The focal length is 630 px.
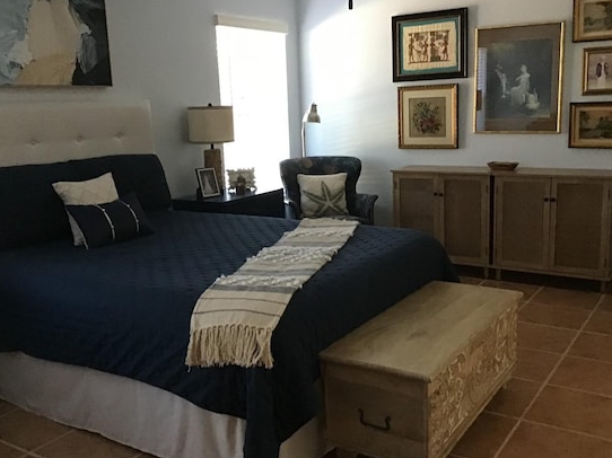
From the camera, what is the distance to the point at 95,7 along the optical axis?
12.5ft

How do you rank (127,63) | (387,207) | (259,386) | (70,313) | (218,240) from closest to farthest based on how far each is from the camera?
(259,386) < (70,313) < (218,240) < (127,63) < (387,207)

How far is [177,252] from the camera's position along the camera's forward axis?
3.04m

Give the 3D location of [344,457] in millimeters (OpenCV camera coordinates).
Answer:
(146, 855, 2382)

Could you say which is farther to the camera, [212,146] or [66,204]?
[212,146]

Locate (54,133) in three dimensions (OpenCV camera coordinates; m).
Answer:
(-1.43, -0.54, 3.61)

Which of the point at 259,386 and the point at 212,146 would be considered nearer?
the point at 259,386

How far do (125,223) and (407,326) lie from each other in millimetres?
1624

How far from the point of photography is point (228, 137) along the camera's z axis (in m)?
4.48

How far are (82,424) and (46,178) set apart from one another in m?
1.34

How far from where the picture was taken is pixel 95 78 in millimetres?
3855

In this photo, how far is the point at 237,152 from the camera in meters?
5.13

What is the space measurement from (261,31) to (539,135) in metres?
2.34

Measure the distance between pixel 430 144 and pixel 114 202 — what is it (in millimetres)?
2700

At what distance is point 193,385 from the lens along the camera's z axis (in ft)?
7.34

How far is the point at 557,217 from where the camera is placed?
428 cm

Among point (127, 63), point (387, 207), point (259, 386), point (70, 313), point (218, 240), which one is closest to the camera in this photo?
point (259, 386)

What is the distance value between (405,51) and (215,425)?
3671mm

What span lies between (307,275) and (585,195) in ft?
8.30

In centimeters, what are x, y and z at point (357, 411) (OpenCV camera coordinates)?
(18, 64, 225)

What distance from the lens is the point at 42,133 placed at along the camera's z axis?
355 cm

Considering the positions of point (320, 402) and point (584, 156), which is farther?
point (584, 156)

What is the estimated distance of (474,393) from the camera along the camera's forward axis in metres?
2.50
